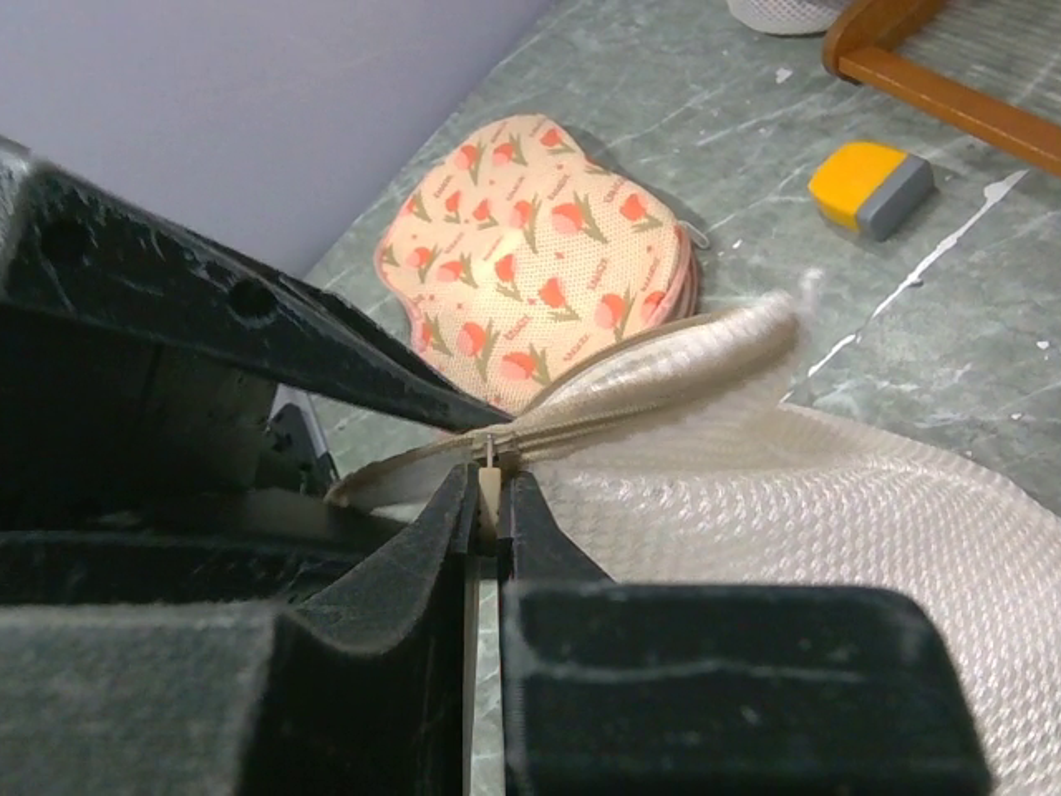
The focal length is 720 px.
Teleop here, how wide is the small orange-grey block so I can set the jaws? Answer in mm.
about 55 millimetres

So how far away from us is the small orange-grey block in this picture? Answer in mm.
about 376 millimetres

